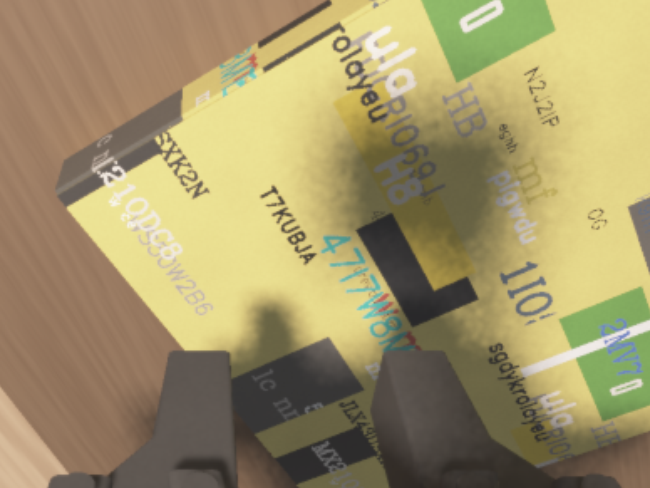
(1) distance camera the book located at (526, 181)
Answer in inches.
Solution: About 7.5in from the camera.
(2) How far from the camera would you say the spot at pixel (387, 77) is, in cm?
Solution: Close to 17.0cm.
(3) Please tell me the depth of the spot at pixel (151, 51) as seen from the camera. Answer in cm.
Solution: 17.6cm.
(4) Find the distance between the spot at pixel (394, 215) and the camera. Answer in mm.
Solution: The camera is 190mm from the spot at pixel (394, 215).
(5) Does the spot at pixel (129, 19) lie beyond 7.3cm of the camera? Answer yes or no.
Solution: Yes
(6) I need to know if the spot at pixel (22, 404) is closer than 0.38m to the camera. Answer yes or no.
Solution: Yes
